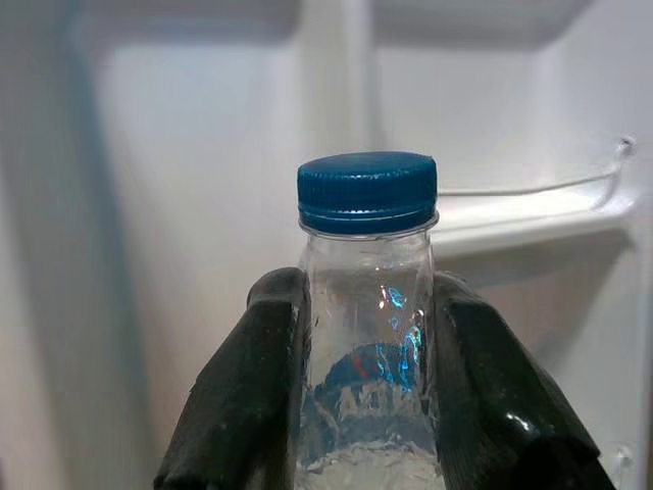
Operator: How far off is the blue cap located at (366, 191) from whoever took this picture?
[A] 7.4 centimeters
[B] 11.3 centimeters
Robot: A
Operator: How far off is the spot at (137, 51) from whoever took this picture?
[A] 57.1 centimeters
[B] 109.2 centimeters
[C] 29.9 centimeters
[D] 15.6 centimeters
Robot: D
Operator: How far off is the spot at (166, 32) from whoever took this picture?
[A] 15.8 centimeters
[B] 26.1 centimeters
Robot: A
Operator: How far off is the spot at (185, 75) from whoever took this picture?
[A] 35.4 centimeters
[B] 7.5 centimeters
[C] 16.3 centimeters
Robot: C
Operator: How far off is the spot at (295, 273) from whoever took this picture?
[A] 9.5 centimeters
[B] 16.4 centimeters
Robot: A
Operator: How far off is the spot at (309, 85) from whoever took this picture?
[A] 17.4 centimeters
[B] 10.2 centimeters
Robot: A
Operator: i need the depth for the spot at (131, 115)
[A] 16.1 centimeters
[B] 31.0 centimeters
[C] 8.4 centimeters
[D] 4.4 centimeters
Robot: A
